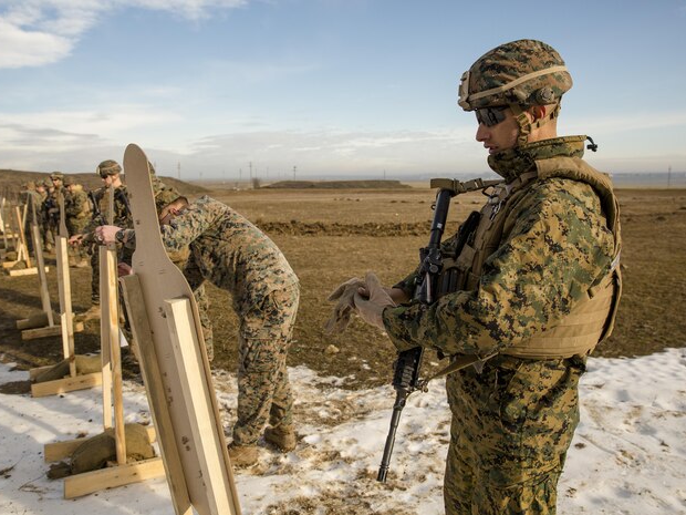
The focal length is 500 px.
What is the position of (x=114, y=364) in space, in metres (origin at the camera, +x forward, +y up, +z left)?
(3.42, -0.73, 1.56)

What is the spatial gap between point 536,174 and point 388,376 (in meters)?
4.14

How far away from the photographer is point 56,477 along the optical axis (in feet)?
12.1

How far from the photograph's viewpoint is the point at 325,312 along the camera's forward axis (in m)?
7.97

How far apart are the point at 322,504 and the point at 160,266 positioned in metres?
2.31

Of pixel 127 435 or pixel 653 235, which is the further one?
pixel 653 235

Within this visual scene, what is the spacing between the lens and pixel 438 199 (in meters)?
2.31

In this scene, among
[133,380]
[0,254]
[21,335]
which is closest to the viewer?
[133,380]

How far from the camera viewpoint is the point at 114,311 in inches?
140

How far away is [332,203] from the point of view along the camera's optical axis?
1331 inches

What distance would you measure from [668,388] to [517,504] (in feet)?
13.2

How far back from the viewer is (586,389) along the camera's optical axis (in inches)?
199

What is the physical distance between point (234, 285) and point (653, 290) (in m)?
8.27

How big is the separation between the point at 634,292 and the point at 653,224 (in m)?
12.3

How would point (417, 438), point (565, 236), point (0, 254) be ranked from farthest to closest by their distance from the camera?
point (0, 254), point (417, 438), point (565, 236)

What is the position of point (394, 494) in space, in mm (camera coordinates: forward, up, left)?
(3476, -1629, -353)

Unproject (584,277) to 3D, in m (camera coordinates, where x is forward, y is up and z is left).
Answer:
(1.58, -0.06, -0.75)

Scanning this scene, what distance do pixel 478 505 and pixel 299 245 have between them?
13154mm

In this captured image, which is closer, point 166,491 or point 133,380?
point 166,491

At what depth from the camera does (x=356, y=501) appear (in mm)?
3408

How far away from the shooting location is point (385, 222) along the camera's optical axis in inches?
839

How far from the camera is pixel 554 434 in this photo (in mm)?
1942
